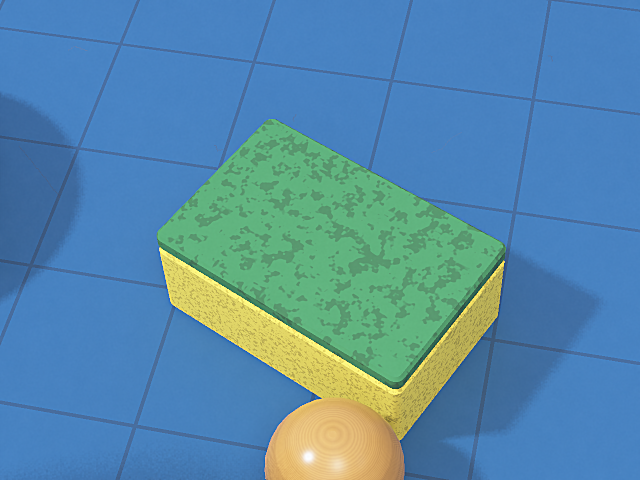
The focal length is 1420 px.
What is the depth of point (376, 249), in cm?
42.6
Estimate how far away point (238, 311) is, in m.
0.432
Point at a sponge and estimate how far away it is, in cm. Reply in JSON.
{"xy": [332, 273], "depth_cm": 42.1}
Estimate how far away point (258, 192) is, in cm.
44.0
